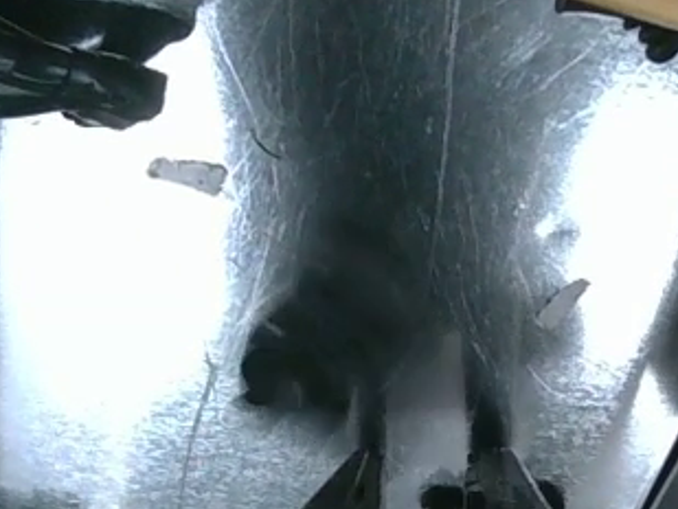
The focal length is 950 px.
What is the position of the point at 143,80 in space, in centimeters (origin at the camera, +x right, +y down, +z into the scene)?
(-2.0, -1.8, 10.7)

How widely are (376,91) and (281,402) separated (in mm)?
52

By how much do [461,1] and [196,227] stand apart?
47 millimetres

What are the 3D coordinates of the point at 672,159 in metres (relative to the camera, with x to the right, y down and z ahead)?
(0.045, -0.013, 0.123)

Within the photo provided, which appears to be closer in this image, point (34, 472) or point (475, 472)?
point (475, 472)

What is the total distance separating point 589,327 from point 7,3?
8.6cm

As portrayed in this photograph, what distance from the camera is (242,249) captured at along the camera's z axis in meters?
0.13

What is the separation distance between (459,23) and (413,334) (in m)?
0.05

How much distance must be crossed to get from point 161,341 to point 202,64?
4.2cm

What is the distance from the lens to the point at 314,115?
12.4 centimetres

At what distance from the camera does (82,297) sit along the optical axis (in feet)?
0.45

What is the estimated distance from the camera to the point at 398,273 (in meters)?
0.13

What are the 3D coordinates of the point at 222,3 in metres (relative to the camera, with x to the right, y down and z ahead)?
(-0.013, -0.029, 0.117)

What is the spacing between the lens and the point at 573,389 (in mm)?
142

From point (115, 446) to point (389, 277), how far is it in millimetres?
52

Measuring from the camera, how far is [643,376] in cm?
14.0

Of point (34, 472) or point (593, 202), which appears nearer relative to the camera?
point (593, 202)

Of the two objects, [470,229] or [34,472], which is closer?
[470,229]

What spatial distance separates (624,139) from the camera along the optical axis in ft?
0.40

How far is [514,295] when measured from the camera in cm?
13.5

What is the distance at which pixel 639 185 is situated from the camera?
4.92 inches
